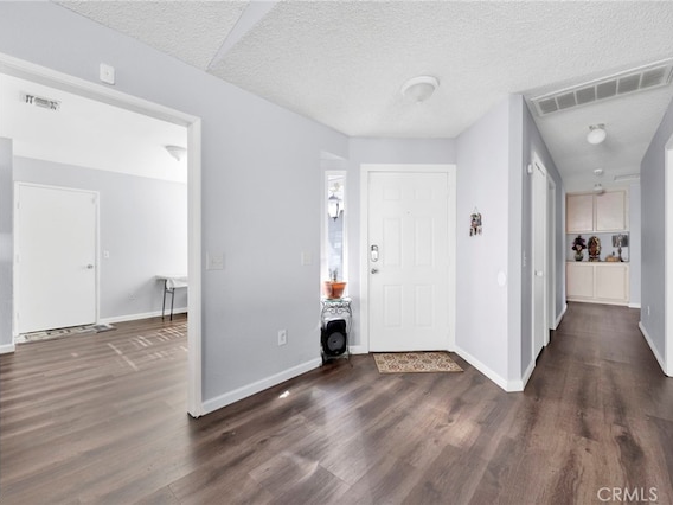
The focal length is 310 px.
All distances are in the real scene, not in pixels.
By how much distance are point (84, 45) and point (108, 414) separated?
225 centimetres

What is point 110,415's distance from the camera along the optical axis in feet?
6.95

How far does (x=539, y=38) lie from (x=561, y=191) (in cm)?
434

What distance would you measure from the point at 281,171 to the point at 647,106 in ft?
10.5

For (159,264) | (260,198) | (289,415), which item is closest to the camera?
(289,415)

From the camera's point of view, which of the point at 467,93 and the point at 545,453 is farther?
the point at 467,93

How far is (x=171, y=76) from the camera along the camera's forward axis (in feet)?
6.56

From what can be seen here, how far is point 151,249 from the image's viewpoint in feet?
17.7

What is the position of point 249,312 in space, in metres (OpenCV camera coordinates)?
(-0.68, 0.46, 2.44)

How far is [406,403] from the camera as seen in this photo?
89.3 inches

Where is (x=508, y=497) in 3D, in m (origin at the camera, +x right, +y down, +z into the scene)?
(0.77, 1.10, 1.41)

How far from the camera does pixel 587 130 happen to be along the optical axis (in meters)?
3.26

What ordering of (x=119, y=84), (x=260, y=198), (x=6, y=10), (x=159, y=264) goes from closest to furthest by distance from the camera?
(x=6, y=10) < (x=119, y=84) < (x=260, y=198) < (x=159, y=264)

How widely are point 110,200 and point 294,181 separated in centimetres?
379

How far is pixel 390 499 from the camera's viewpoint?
1.40 meters

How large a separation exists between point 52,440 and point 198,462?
37.4 inches

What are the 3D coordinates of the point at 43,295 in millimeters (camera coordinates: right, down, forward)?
(-3994, 589, 4282)

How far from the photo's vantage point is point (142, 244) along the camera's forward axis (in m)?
5.29

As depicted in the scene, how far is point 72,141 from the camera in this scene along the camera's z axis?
12.3ft

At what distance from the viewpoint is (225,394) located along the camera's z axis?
2274 mm

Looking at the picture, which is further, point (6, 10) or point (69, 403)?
point (69, 403)

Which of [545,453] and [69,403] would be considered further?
[69,403]

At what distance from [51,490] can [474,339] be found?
306cm
